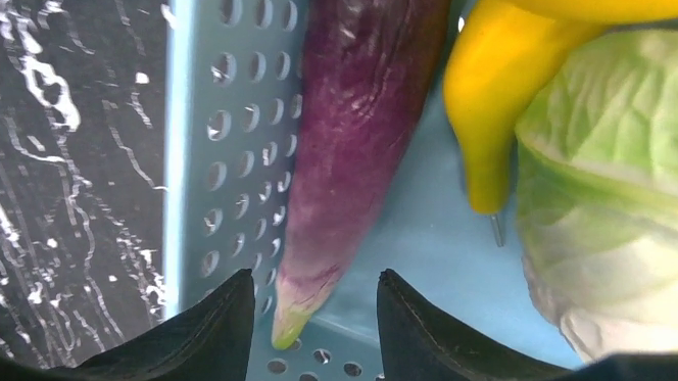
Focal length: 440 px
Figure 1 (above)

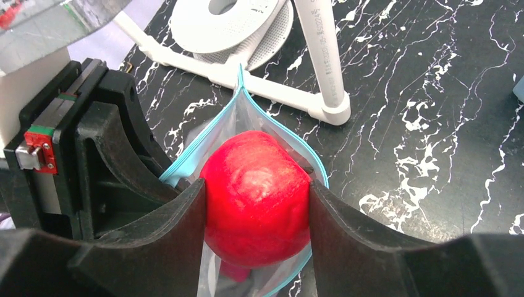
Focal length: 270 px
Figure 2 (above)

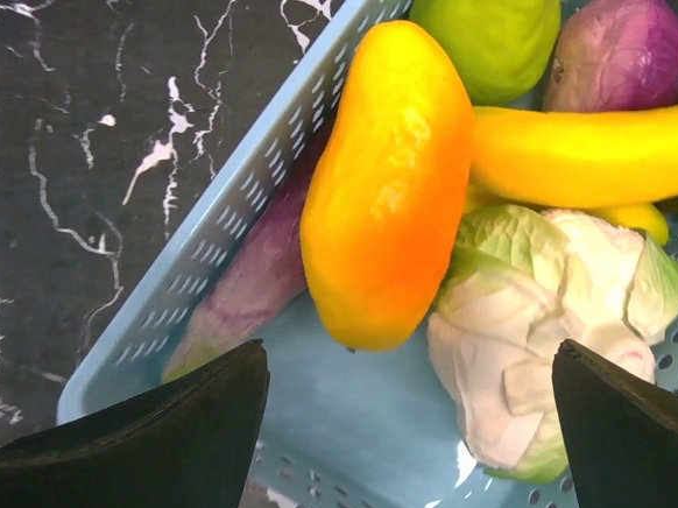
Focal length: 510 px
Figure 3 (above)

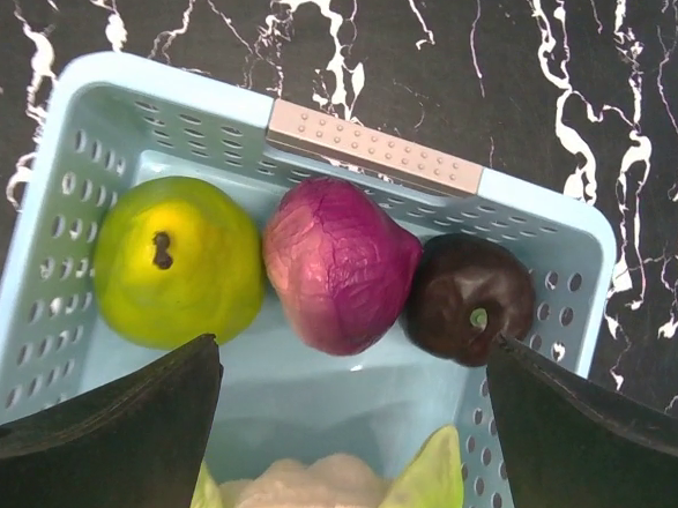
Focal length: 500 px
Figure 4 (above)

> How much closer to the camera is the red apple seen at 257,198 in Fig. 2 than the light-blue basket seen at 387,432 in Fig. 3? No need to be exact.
136 millimeters
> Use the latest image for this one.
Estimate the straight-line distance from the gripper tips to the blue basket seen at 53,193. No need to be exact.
About 108 millimeters
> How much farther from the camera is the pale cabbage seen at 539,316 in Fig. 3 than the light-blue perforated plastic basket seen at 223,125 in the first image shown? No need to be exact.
71 millimeters
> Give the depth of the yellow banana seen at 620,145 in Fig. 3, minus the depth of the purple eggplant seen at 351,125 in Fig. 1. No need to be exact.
58 millimeters
